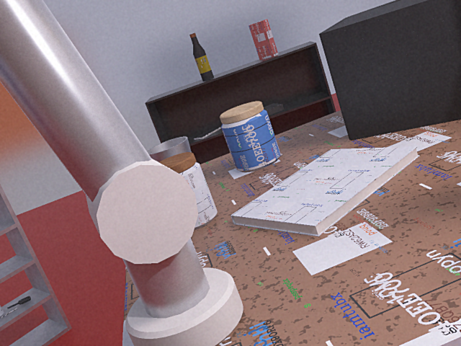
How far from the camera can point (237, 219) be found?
70.6cm

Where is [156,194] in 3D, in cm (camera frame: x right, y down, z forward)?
(-6.1, 1.8, 42.1)

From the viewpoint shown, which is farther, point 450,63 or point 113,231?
point 450,63

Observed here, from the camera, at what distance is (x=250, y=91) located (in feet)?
8.710

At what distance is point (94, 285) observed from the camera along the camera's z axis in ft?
8.818

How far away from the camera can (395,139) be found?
820 mm

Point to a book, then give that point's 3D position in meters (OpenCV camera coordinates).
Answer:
[325, 189], at (0.126, 0.023, 0.679)

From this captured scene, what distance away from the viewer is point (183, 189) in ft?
1.408

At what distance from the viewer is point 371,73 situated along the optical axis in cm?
83.4

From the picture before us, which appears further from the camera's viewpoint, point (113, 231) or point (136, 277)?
point (136, 277)

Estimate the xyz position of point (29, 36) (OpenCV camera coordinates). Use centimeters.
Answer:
(-15.1, -10.3, 38.3)

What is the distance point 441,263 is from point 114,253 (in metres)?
0.288

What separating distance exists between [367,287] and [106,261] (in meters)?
2.668

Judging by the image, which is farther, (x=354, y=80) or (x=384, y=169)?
(x=354, y=80)

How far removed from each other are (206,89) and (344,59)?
72.84 inches

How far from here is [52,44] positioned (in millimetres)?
393

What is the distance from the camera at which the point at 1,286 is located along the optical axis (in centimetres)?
317.4

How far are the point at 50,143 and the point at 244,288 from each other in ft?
0.814
